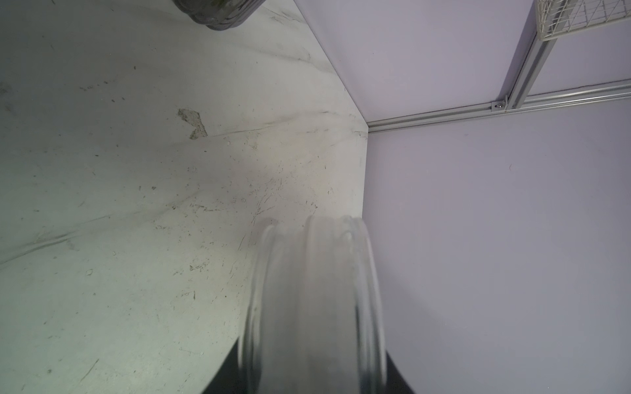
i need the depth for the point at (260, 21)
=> 12.3 inches
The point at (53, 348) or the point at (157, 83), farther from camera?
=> The point at (157, 83)
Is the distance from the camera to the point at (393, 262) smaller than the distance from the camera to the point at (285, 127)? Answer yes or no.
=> No
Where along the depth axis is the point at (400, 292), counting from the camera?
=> 26.8 inches
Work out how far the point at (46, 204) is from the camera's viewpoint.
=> 5.7 inches
